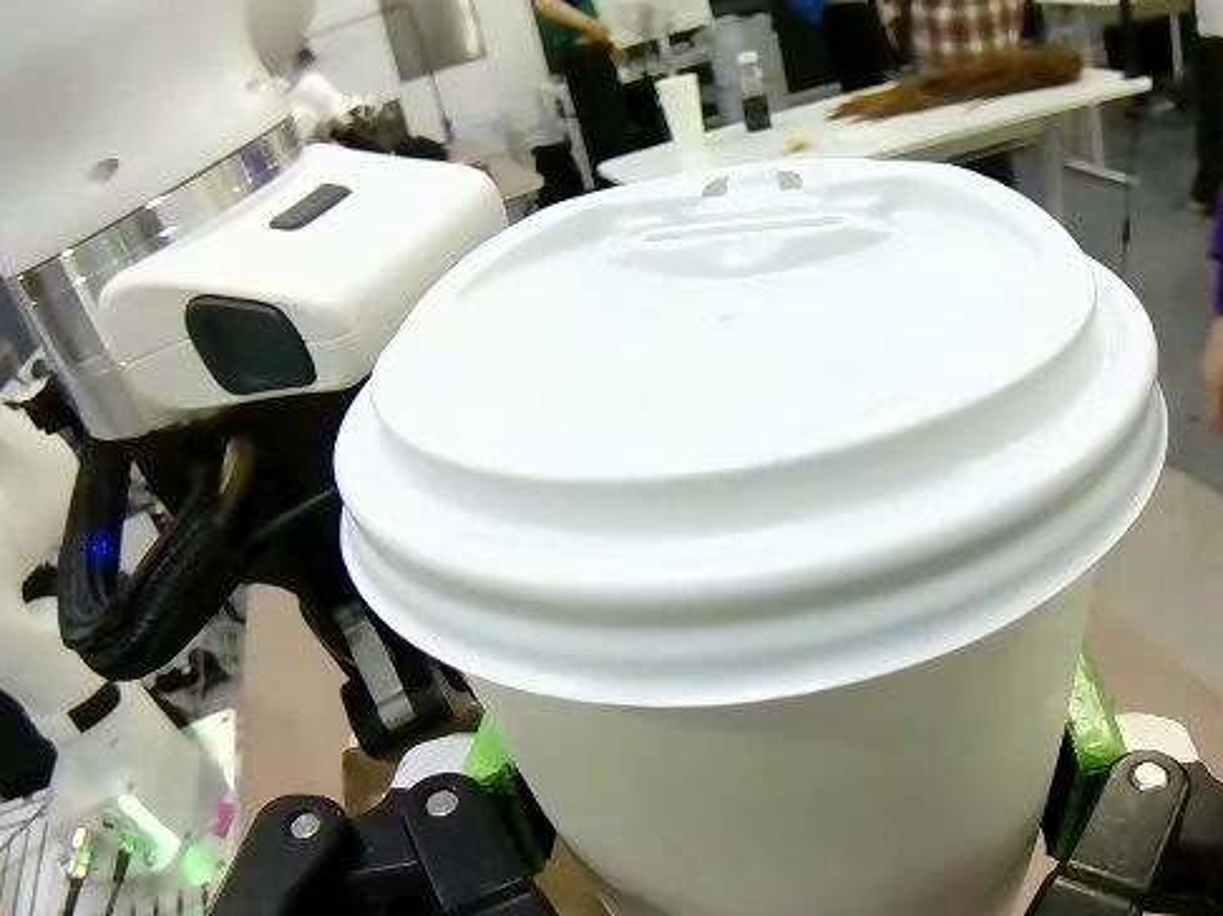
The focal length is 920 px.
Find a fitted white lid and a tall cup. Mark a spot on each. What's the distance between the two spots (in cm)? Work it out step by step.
Fitted white lid: at (756, 431), depth ≈ 6.8 cm
Tall cup: at (678, 91), depth ≈ 191.1 cm
Gap in the image plane ≈ 71.1 cm
Depth gap = 191.1 − 6.8 = 184.3 cm
Total distance = √(gap in the image plane² + depth gap²) = √(71.1² + 184.3²) = 197.5 cm
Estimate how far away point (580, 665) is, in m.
0.068
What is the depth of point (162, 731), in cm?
69.7
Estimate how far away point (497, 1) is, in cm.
545.2
